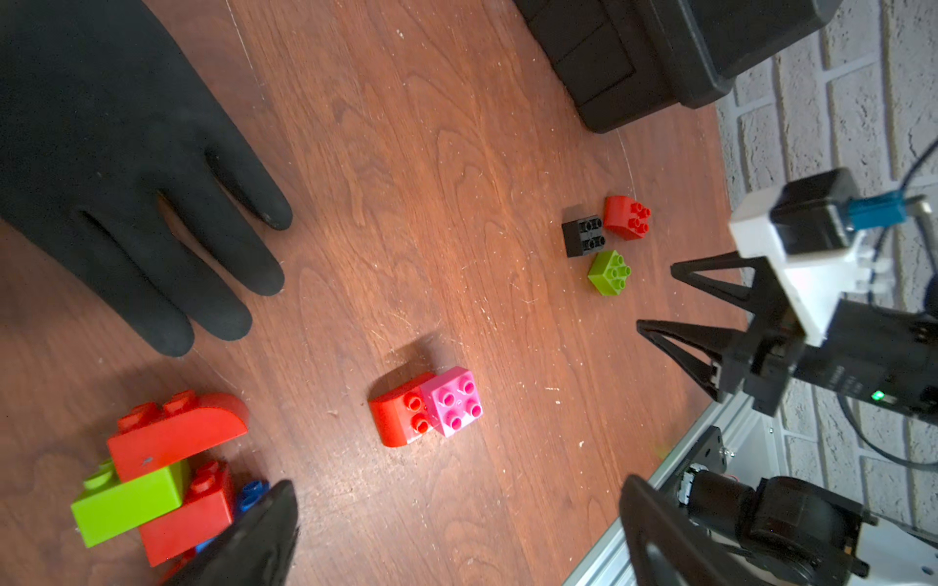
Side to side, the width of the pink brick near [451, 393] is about 36 millimeters.
